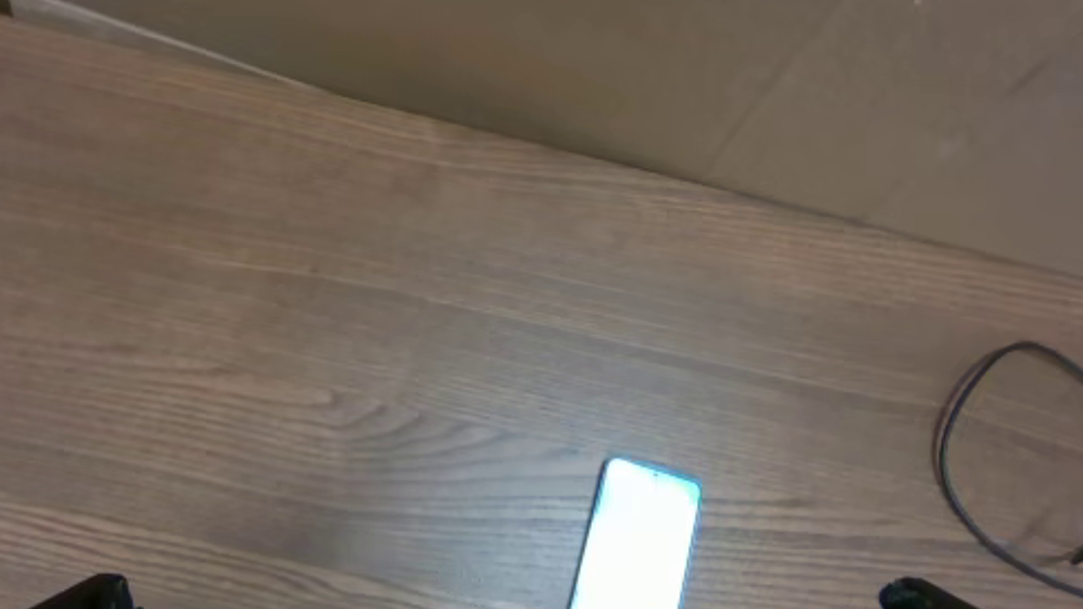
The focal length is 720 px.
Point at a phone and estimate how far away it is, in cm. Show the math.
Location: (625, 607)
Opposite edges: (578, 566), (684, 591)
Size in pixels = √((684 − 578)² + (591 − 566)²) = 109 px
Real size ≈ 7.8 cm
Distance = focal length × real size ÷ size in pixels = 720 × 7.8 ÷ 109 = 51.5 cm
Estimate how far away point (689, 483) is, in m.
0.53
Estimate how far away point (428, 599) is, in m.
0.49
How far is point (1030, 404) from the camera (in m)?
0.60
